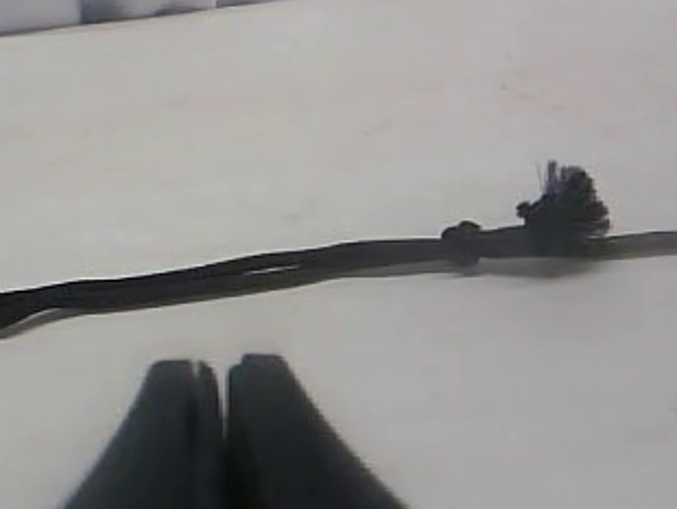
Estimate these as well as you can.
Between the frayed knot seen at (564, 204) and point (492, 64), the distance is six inches.
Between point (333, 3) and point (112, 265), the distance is eleven inches.
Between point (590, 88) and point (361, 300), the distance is eight inches.
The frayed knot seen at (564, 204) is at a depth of eighteen inches.
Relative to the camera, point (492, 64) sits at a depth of twenty-three inches.
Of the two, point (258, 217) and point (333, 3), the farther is point (333, 3).
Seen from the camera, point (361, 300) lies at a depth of seventeen inches.
